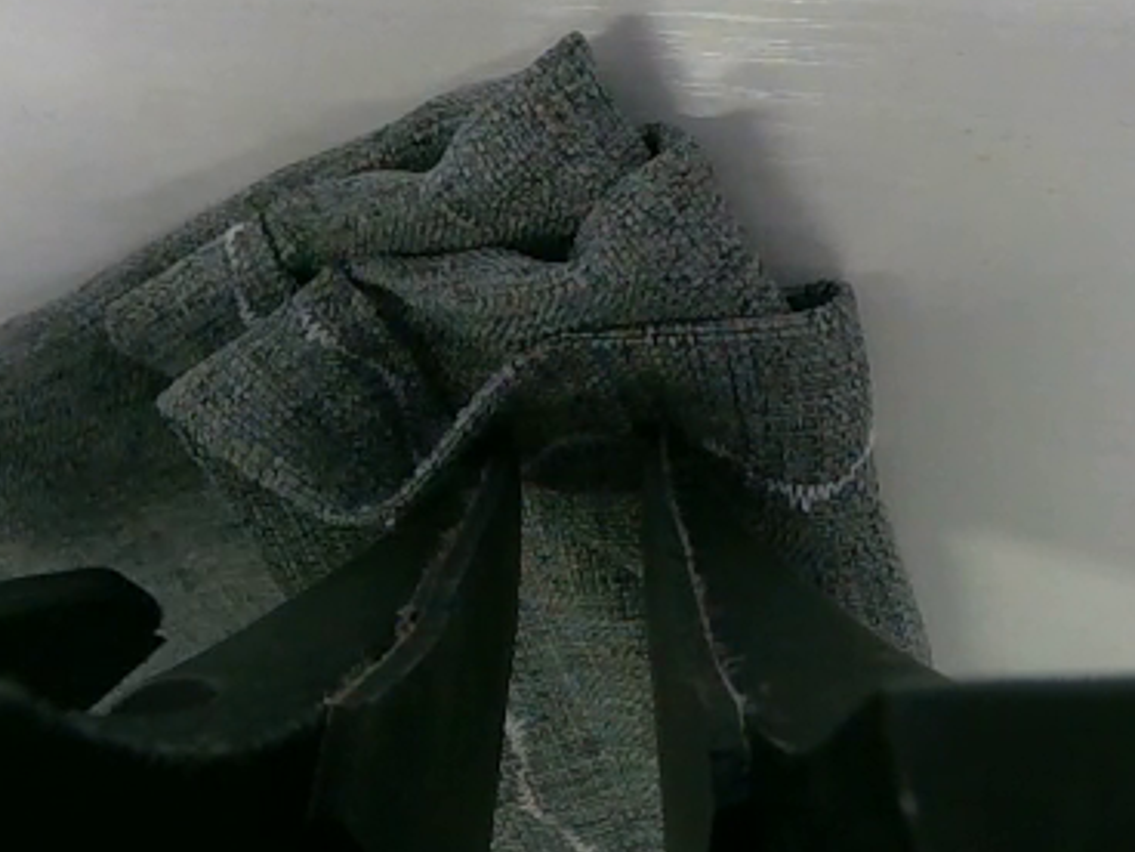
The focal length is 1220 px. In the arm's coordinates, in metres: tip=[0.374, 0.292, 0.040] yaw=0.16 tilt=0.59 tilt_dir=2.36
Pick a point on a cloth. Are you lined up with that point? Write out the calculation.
Cloth: pixel (208, 421)
Spot straight below the gripper: (580, 462)
Gap right in the picture ≈ -0.040 m
Gap up in the picture ≈ 0.007 m
Picture right, in the arm's axes = (cos(yaw), sin(yaw)) = (cos(0.16), sin(0.16)) = (0.987, 0.159)
Picture up, in the arm's axes = (-sin(yaw), cos(yaw)) = (-0.159, 0.987)
Move = gap right × picture right + gap up × picture up = -0.040 × (0.987, 0.159) + 0.007 × (-0.159, 0.987) = (-0.041, 0.001) m
Goal = tip + move = (0.374, 0.292) + (-0.041, 0.001) = (0.333, 0.293) m
Distance to move = √((-0.041)² + 0.001²) = 0.041 m
Lined up (within 0.02 m)? 0.041 ≥ 0.02, so no
